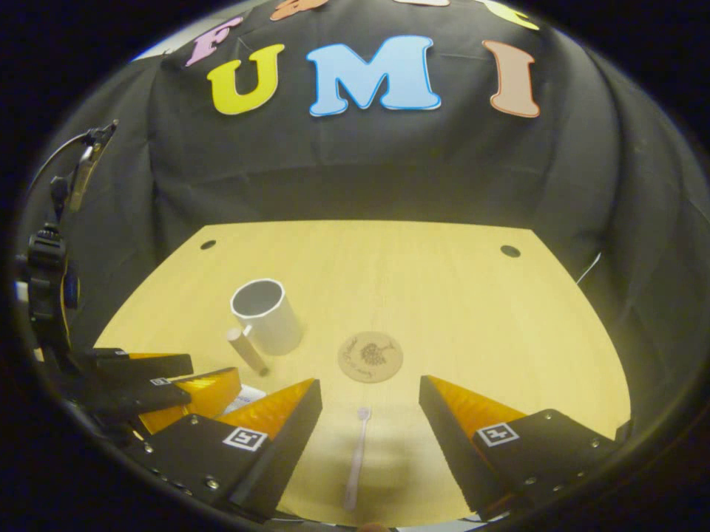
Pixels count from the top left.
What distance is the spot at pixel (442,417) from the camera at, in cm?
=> Around 9.1 cm.
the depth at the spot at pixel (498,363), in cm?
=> Around 27.1 cm.
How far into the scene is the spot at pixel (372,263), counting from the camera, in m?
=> Around 0.507 m.
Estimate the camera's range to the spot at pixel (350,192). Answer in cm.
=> Around 64.7 cm.
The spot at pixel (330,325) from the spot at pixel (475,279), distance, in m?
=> Around 0.302 m.
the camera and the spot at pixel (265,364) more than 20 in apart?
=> No.
